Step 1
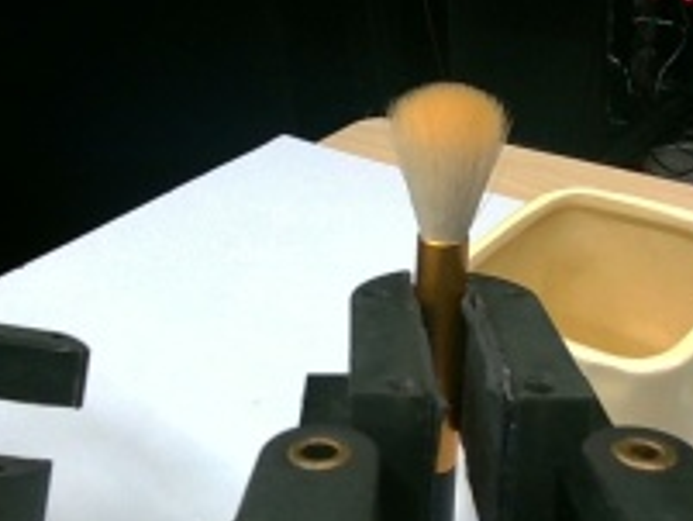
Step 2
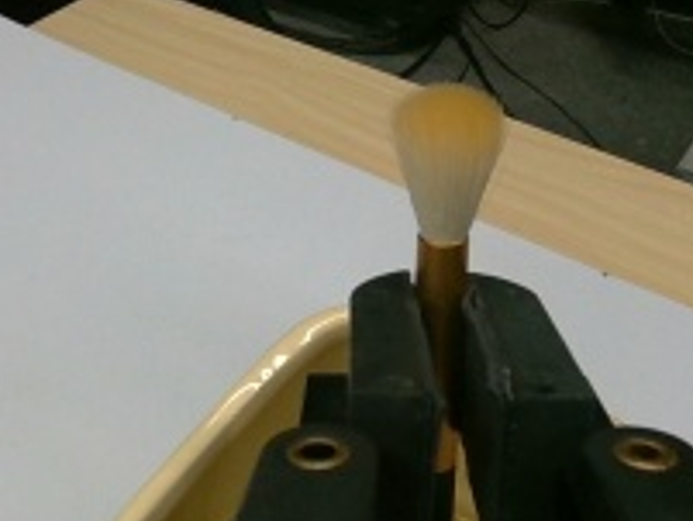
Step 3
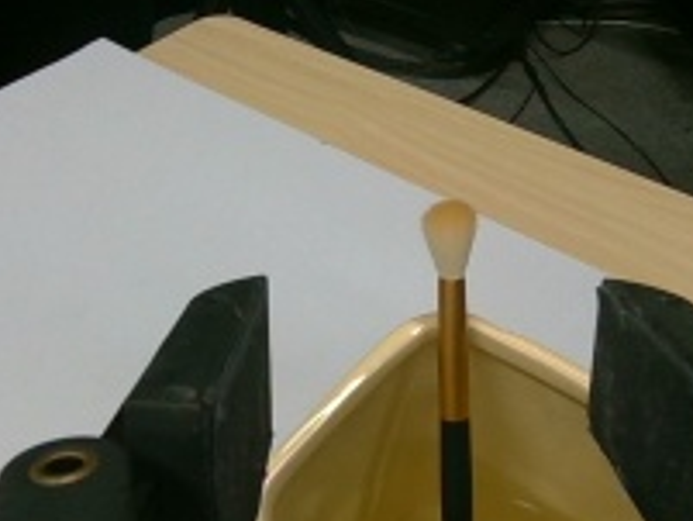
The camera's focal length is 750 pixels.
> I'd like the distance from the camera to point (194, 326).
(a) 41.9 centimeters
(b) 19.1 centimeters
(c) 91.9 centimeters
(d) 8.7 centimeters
d
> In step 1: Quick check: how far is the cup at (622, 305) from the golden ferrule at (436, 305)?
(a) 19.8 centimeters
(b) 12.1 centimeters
a
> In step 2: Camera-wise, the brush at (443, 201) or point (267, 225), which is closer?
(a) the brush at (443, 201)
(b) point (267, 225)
a
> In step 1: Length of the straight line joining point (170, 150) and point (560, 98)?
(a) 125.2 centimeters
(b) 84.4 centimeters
b
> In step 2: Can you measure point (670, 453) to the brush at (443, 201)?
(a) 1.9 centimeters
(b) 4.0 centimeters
b
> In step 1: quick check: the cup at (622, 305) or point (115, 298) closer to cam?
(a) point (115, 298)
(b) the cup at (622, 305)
b
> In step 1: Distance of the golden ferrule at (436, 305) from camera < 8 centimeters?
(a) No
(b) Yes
a
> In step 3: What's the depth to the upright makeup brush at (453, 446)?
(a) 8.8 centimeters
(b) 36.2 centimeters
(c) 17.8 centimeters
c
